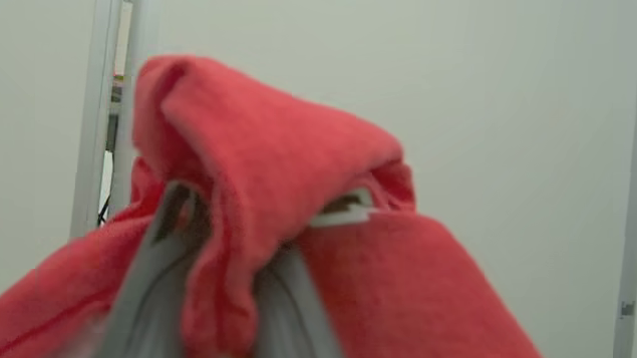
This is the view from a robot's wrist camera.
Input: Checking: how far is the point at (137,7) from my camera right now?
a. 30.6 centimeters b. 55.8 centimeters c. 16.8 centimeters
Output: b. 55.8 centimeters
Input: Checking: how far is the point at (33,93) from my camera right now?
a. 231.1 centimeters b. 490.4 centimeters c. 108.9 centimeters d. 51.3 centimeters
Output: d. 51.3 centimeters
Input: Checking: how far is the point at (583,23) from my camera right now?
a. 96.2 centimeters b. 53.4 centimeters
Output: a. 96.2 centimeters
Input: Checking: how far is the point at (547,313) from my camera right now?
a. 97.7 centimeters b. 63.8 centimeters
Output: a. 97.7 centimeters
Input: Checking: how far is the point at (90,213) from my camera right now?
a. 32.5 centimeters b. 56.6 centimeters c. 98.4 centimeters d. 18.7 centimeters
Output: b. 56.6 centimeters
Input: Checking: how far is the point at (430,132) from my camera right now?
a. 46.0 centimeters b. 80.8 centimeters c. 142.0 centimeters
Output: b. 80.8 centimeters
